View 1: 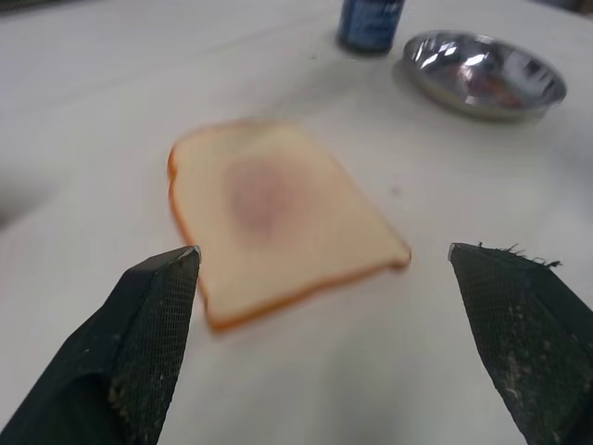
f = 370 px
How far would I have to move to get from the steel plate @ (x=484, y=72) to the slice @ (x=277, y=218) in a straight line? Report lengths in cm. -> 28.5 cm
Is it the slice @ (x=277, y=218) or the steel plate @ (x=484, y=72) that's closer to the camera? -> the slice
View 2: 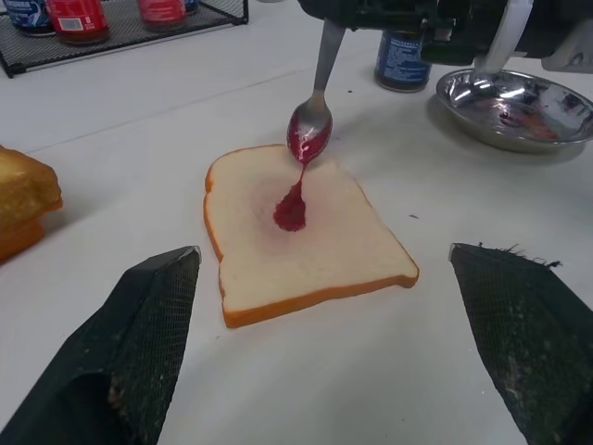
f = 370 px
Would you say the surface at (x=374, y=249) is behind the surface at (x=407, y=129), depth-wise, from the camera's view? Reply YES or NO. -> NO
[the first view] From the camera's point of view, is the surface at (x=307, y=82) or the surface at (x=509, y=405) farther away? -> the surface at (x=307, y=82)
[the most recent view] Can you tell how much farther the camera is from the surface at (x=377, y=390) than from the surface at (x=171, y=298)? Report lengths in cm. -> 7.9 cm
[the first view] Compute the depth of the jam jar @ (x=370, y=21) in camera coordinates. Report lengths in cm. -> 33.1 cm
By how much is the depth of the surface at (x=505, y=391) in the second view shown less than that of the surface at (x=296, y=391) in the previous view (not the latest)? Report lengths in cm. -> 7.3 cm
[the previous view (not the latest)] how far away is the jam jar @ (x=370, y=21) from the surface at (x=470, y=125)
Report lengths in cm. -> 13.3 cm
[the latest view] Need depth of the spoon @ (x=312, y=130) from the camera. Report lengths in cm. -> 24.0 cm
